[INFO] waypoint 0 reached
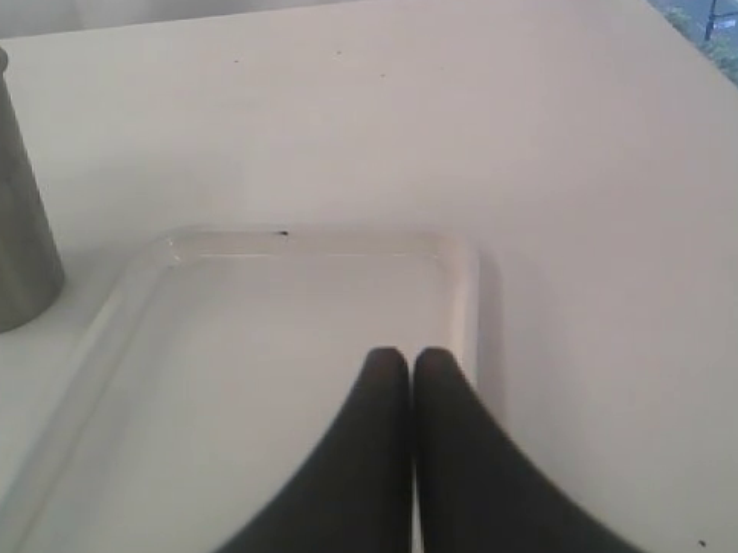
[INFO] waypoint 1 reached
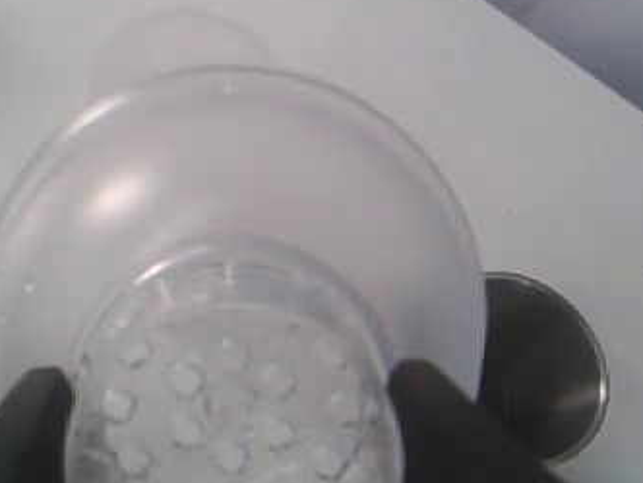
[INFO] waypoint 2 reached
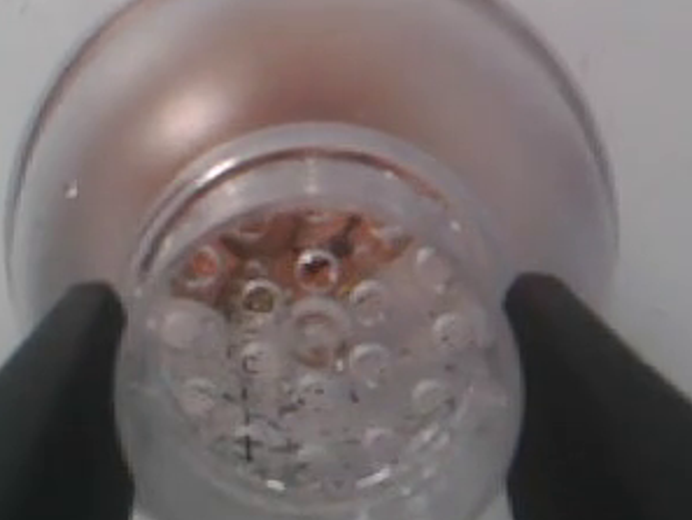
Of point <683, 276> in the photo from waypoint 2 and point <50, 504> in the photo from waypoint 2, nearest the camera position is point <50, 504> in the photo from waypoint 2.
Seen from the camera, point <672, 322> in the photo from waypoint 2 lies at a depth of 33.5 cm.
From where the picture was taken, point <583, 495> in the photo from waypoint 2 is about 9.8 cm away.
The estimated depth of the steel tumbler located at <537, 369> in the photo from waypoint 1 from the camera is 48.7 cm.
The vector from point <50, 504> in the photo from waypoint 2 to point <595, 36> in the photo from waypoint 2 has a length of 25.5 cm.
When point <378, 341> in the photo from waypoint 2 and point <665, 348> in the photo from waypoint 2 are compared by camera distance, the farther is point <665, 348> in the photo from waypoint 2.
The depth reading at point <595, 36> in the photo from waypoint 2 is 31.7 cm.
